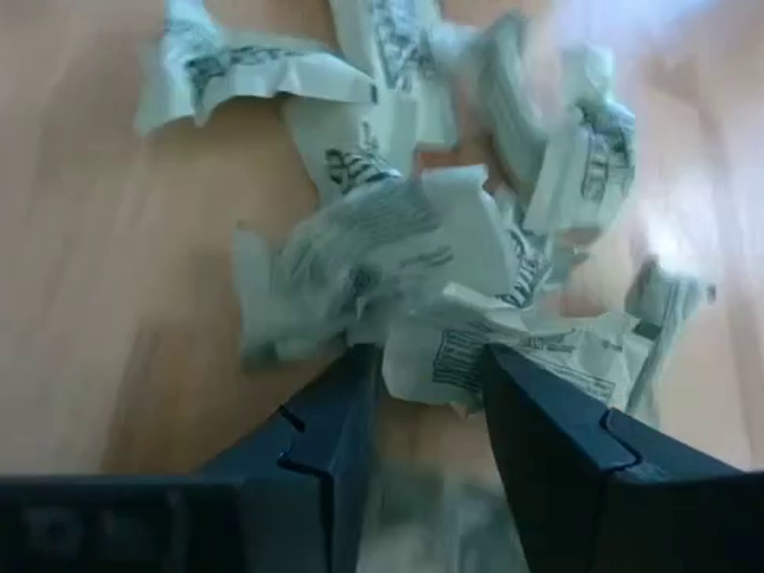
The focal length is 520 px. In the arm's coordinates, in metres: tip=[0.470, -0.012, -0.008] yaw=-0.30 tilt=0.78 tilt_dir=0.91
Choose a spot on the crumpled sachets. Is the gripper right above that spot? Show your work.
Crumpled sachets: at (409, 239)
Where the gripper would land: (439, 371)
Error right in the picture ≈ -0.012 m
Error up in the picture ≈ 0.022 m
Picture right, in the arm's axes = (cos(yaw), sin(yaw)) = (cos(-0.30), sin(-0.30)) = (0.955, -0.296)
Picture up, in the arm's axes = (-sin(yaw), cos(yaw)) = (0.296, 0.955)
Move = error right × picture right + error up × picture up = -0.012 × (0.955, -0.296) + 0.022 × (0.296, 0.955) = (-0.005, 0.025) m
Goal = tip + move = (0.470, -0.012) + (-0.005, 0.025) = (0.465, 0.013) m
Length of the move = √((-0.005)² + 0.025²) = 0.025 m
Lined up (within 0.02 m)? 0.025 ≥ 0.02, so no
